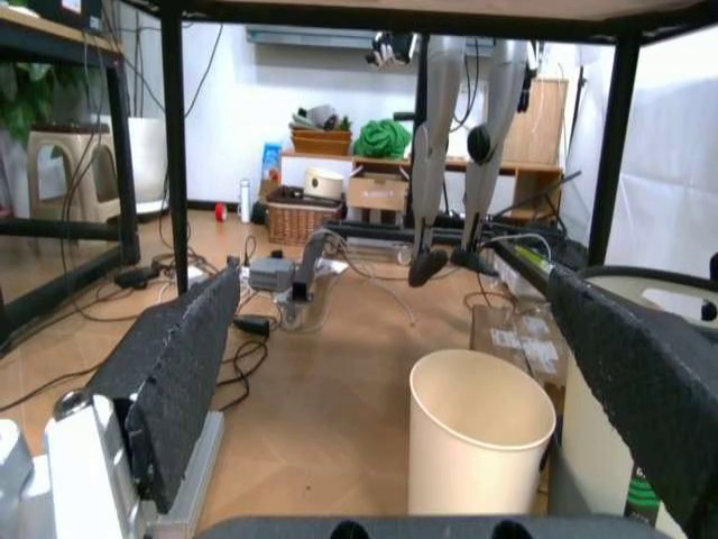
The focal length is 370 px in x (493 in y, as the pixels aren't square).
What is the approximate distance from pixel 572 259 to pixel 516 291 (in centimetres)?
44.7

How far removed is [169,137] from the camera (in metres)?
0.954

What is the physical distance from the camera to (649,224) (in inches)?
61.27

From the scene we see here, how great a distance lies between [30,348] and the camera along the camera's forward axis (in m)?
1.100

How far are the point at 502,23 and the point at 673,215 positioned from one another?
1.126m

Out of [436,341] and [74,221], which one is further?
[74,221]

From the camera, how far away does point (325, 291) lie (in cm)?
162.8

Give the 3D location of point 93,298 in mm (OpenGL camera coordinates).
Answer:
(-1037, -81, -1407)

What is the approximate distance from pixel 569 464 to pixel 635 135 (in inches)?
65.07

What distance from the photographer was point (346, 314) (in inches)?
56.82

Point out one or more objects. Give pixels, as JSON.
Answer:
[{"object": "cream bucket", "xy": [480, 444]}]

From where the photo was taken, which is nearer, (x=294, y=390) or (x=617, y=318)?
(x=617, y=318)

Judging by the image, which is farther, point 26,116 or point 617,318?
point 26,116

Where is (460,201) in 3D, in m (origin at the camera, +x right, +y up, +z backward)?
(0.652, 0.331, -2.321)

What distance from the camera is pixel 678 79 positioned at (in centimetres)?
145.5

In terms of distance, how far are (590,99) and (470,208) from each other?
1237mm

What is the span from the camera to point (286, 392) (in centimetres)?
101.9

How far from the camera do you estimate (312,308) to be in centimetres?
147.4
